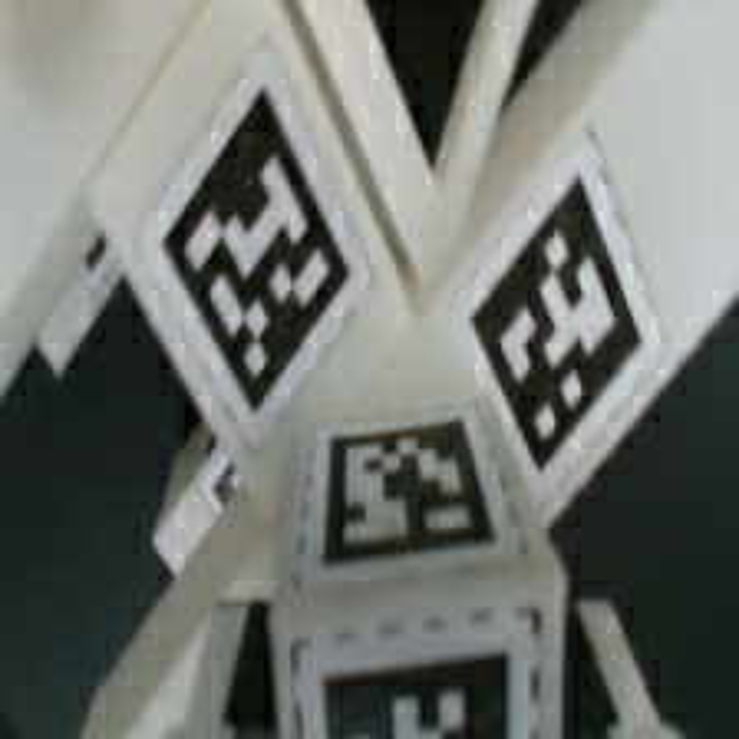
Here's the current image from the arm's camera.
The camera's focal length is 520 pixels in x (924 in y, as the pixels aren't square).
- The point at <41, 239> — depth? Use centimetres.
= 7.8
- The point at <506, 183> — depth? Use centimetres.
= 8.8
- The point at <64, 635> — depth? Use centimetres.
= 19.6
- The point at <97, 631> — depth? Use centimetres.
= 19.6
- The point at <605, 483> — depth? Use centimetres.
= 19.0
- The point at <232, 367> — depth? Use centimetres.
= 8.4
